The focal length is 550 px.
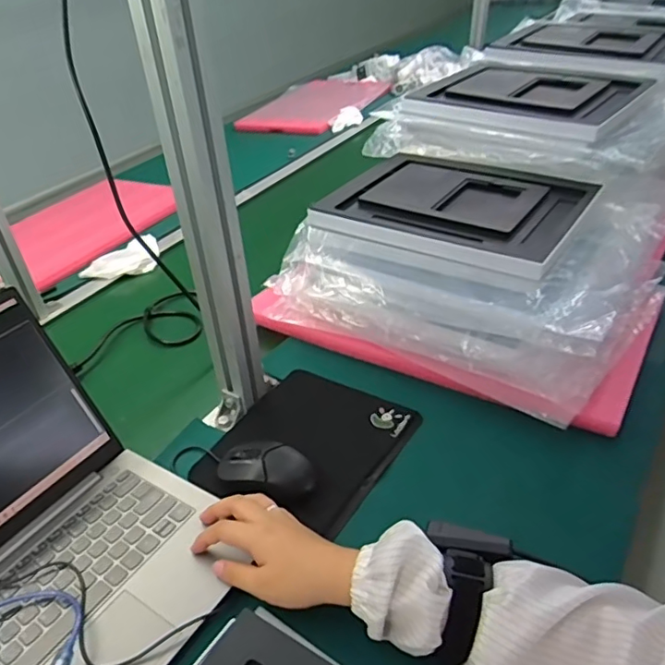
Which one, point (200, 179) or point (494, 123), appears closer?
point (200, 179)

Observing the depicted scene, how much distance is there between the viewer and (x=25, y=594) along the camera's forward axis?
1.451 feet

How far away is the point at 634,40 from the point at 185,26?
95.6 centimetres

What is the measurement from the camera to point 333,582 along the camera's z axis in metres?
0.413

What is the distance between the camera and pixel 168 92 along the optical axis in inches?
18.08

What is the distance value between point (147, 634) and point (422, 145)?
0.802 m

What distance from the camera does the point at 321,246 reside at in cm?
75.0

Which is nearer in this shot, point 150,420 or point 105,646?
point 105,646

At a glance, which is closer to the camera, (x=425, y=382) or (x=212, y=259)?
(x=212, y=259)

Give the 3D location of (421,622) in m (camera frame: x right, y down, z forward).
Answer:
(0.063, 0.205, 0.376)

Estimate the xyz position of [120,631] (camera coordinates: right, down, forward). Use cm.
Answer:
(-17.4, 24.5, 41.3)

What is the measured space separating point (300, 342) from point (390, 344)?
137mm

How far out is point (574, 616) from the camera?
14.35 inches

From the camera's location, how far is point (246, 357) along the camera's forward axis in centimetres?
61.8

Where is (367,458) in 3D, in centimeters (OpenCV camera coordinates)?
(3.6, 13.7, 58.6)

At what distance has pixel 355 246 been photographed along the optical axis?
738mm

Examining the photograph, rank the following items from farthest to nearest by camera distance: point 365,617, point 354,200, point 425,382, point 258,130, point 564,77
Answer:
point 258,130, point 564,77, point 354,200, point 425,382, point 365,617

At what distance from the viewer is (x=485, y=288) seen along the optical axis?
64.3cm

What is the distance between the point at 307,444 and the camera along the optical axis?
608 mm

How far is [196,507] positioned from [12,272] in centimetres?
53.4

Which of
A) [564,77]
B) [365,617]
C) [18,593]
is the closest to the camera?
[365,617]

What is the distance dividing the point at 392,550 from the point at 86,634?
0.855 ft

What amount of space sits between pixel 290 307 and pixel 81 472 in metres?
0.366
